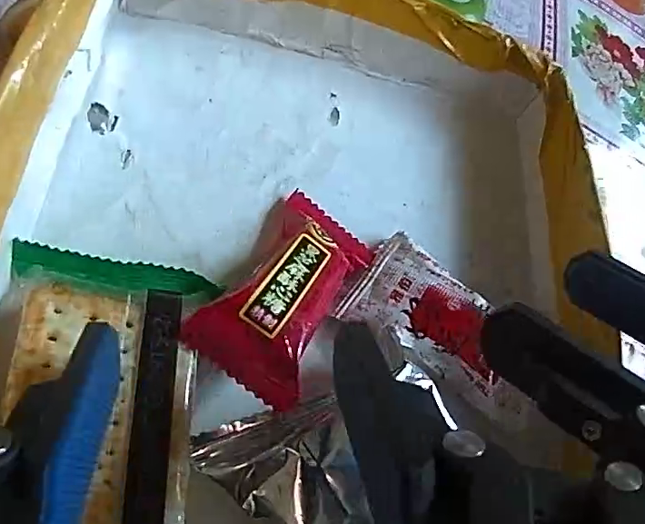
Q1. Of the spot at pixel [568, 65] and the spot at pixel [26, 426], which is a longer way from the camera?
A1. That would be the spot at pixel [568, 65].

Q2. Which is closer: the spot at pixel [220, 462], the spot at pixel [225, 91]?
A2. The spot at pixel [220, 462] is nearer.

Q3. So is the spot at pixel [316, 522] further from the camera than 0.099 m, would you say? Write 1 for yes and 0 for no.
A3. 1

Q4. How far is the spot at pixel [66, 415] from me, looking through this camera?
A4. The spot at pixel [66, 415] sits about 0.085 m away.

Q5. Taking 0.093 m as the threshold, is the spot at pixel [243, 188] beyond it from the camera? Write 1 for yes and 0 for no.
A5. 1

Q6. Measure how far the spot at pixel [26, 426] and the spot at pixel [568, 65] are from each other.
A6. Best guess: 0.281 m.

